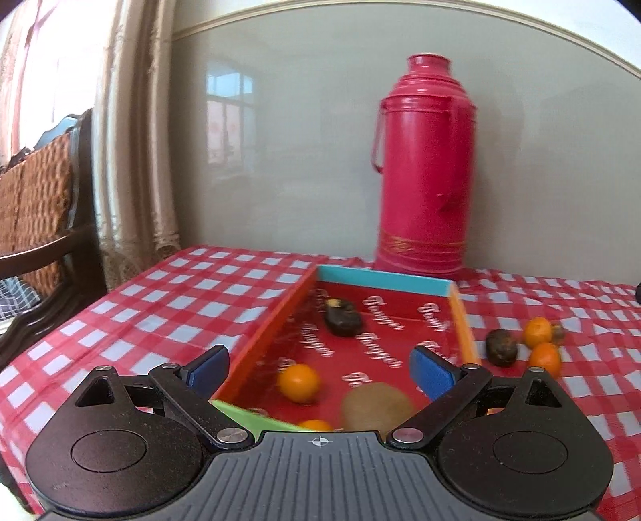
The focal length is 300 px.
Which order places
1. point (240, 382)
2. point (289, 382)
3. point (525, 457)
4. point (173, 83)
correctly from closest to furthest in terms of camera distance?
point (525, 457) < point (240, 382) < point (289, 382) < point (173, 83)

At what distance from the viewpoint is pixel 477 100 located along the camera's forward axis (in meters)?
0.420

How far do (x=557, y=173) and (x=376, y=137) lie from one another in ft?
1.213

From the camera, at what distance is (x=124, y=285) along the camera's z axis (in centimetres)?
41.6

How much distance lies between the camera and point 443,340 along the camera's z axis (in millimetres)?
305

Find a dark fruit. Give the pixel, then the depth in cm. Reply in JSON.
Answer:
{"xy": [500, 346], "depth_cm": 25.8}

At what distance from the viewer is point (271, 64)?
1.592ft

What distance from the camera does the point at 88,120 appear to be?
50.0 cm

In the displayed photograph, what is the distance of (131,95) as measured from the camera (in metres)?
0.455

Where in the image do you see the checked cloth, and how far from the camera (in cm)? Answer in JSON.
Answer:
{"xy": [160, 304], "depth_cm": 37.0}

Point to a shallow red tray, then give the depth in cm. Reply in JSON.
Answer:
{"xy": [272, 332], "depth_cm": 24.4}

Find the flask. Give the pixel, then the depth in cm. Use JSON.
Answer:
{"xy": [421, 168], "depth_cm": 36.0}

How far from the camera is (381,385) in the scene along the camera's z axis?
0.193 m

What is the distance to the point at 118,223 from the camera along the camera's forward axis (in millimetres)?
519

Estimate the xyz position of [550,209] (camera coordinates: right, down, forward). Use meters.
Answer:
(0.451, -0.133, 0.448)

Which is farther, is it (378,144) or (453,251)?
(378,144)

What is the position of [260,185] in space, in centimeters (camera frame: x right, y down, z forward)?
(-12.2, -18.6, 58.3)

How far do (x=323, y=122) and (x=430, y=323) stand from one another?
1.326 ft

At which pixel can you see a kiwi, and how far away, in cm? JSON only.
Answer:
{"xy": [376, 404], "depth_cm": 17.7}

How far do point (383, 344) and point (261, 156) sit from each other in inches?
17.52

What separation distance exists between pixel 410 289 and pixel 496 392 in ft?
0.862

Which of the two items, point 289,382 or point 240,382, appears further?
point 289,382
